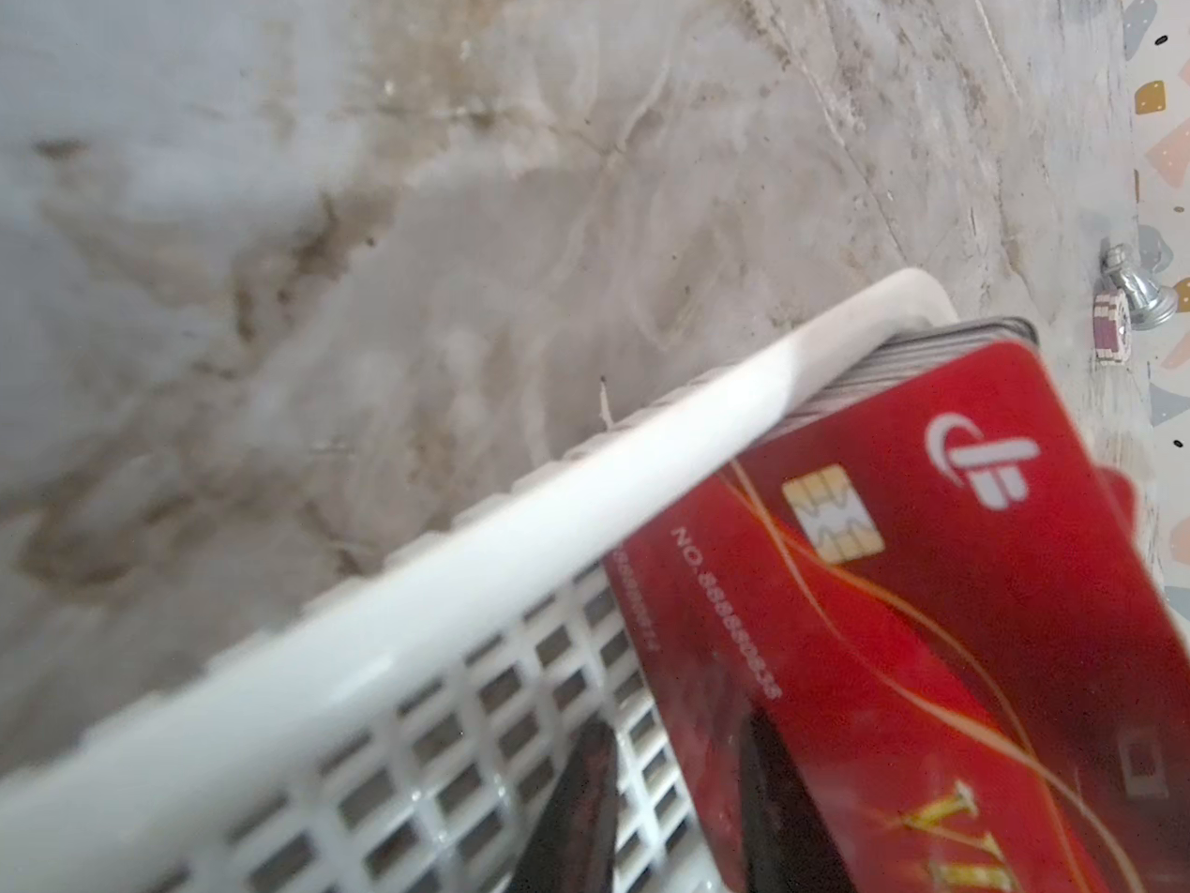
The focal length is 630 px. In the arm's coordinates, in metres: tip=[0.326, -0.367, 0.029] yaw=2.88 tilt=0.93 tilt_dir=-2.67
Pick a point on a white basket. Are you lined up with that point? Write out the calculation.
White basket: at (329, 788)
Going straight down, the gripper lands at: (608, 737)
Gap right in the image ~ -0.043 m
Gap up in the image ~ 0.007 m (measured parallel to the ground, though from here the point appears below the landing spot)
Image right, in the arm's axes = (cos(yaw), sin(yaw)) = (cos(2.88), sin(2.88)) = (-0.966, 0.259)
Image up, in the arm's axes = (-sin(yaw), cos(yaw)) = (-0.259, -0.966)
Move = gap right * image right + gap up * image up = -0.043 * (-0.966, 0.259) + 0.007 * (-0.259, -0.966) = (0.040, -0.018) m
Goal = tip + move = (0.326, -0.367) + (0.040, -0.018) = (0.366, -0.385) m
Distance to move = sqrt(0.040**2 + (-0.018)**2) = 0.044 m
Lined up (within 0.02 m)? 0.044 >= 0.02, so no
